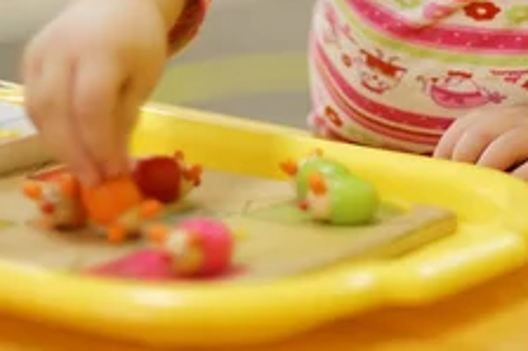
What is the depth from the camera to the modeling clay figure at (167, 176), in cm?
105.8
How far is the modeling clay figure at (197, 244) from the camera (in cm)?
98.3
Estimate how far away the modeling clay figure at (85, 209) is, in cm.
102.5
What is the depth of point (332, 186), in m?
1.04
